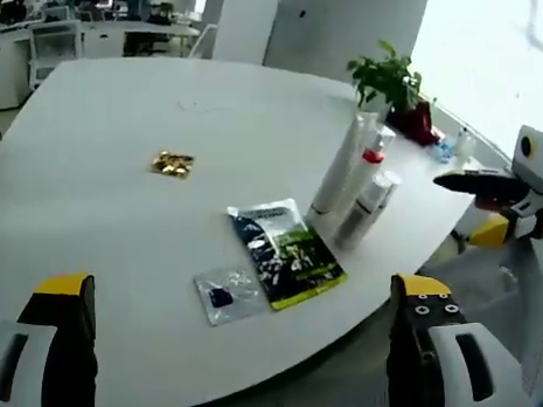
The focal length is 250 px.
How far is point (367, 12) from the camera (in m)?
2.178
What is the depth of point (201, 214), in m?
0.334
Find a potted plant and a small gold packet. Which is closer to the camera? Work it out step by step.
Potted plant: pixel (388, 85), depth: about 86.5 cm
Small gold packet: pixel (169, 164), depth: about 40.7 cm
Comparison: 40.7 < 86.5
Closer to the camera: small gold packet
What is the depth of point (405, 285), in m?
0.072
